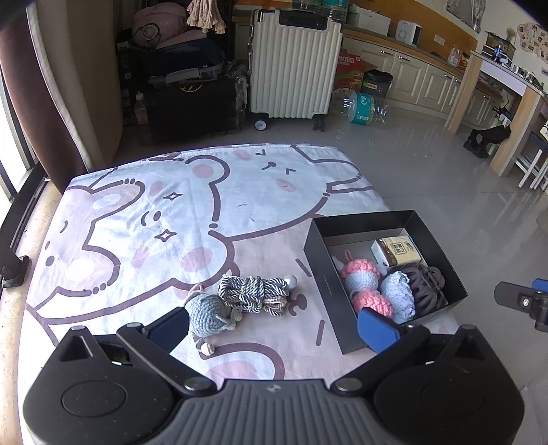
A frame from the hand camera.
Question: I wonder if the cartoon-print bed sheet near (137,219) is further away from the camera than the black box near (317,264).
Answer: Yes

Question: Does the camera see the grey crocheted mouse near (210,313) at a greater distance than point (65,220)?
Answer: No

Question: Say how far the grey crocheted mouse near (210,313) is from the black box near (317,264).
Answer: Just about 15.9 cm.

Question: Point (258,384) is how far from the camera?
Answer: Approximately 6.1 cm.

